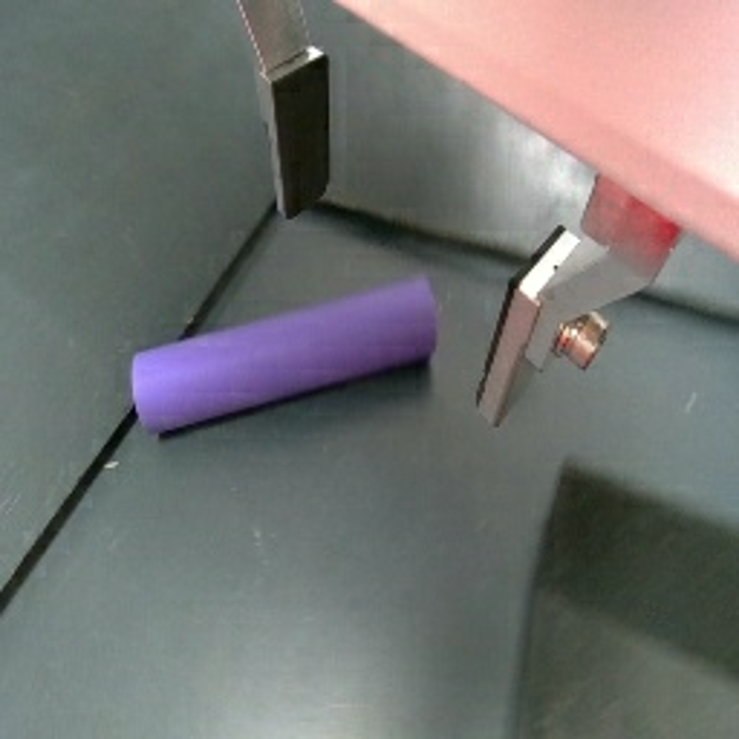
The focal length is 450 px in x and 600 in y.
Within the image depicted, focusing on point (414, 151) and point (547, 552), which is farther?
point (414, 151)

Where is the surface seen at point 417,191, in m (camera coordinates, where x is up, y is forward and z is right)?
(0.087, 0.290, 0.036)

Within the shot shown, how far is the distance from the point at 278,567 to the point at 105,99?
21.3 cm

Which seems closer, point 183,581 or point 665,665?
point 665,665

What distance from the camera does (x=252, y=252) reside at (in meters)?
0.30

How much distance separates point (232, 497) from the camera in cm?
21.5

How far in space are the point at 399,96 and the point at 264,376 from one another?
0.552ft

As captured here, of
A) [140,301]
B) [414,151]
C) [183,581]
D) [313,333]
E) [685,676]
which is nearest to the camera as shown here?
[685,676]

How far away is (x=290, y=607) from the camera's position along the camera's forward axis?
18.8 centimetres

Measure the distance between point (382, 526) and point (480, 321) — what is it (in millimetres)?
111

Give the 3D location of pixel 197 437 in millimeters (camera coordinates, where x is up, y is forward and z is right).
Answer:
(-25, 233, -84)

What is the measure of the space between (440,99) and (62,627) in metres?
0.29

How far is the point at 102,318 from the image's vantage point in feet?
0.76

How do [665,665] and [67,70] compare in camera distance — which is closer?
[665,665]

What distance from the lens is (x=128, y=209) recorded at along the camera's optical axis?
0.814 feet

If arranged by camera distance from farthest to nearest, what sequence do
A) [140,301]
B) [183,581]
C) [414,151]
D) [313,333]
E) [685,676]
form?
[414,151]
[140,301]
[313,333]
[183,581]
[685,676]

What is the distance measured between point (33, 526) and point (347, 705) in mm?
152

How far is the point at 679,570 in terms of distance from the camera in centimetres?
16.0

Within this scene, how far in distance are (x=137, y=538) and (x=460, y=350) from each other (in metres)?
0.18

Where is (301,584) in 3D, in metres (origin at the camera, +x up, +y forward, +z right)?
(-0.068, 0.193, -0.025)

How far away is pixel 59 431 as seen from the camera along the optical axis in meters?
0.21

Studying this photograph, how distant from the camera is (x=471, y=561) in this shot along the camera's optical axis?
0.19 meters

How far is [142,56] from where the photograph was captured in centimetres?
26.6
